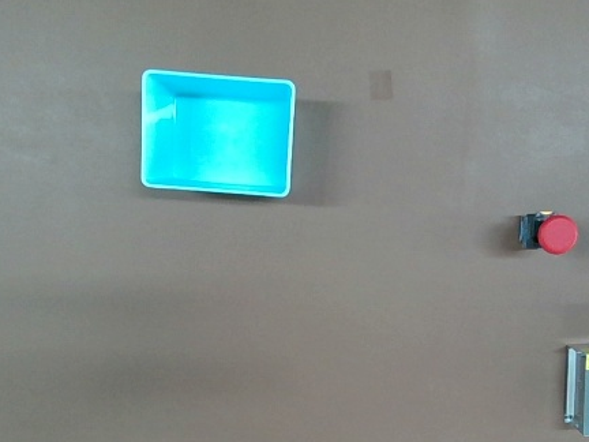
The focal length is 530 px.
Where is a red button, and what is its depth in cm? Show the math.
Location: (559, 231)
Endpoints: (537, 235), (577, 235)
Span in pixels = 577 - 537 = 40 px
True span ≈ 3.9 cm
Distance = focal length * true span / span in pixels = 530 * 3.9 / 40 = 51.7 cm
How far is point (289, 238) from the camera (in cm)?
58.7
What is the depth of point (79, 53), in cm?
55.0
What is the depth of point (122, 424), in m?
0.627
